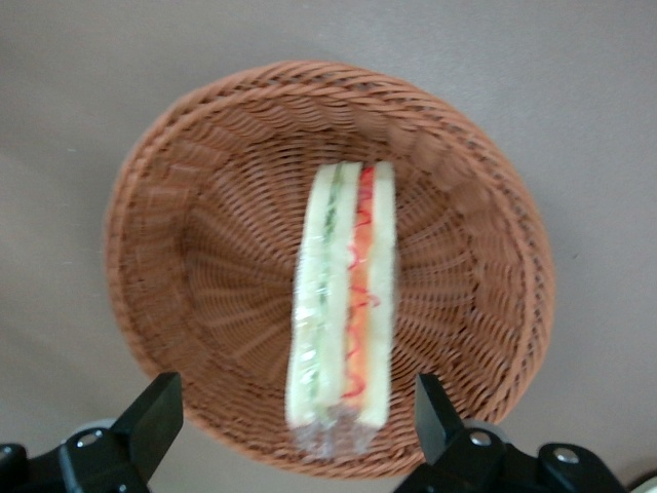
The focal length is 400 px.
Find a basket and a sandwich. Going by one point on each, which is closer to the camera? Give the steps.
Basket: at (155, 267), depth ≈ 29.6 cm
Sandwich: at (345, 308), depth ≈ 20.5 cm
Depths: 20.5 < 29.6
Closer: sandwich
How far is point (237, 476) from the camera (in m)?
0.402
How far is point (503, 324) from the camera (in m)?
0.257
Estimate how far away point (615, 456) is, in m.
0.321
